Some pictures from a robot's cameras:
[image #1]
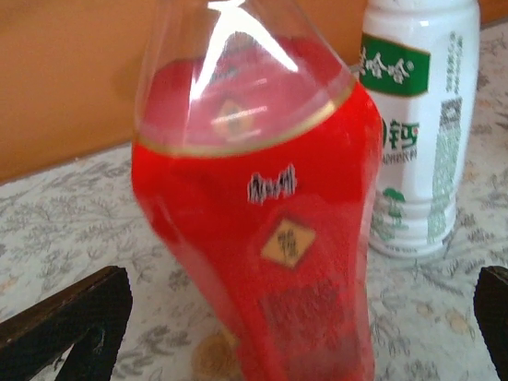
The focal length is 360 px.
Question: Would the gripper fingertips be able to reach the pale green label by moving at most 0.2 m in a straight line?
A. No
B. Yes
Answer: B.

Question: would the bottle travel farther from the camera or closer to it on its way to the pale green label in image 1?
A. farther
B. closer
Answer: A.

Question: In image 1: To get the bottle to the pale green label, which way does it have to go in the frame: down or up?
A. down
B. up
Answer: B.

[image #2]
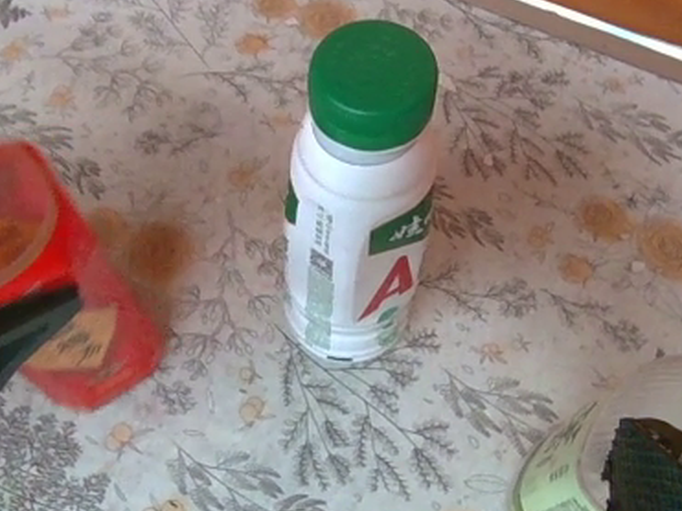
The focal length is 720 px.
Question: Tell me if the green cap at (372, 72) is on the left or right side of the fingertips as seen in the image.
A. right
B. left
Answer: A.

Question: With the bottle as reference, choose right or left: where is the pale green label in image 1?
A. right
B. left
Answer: A.

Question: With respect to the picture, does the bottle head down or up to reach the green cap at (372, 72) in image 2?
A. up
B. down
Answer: A.

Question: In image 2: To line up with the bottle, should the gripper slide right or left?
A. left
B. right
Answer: B.

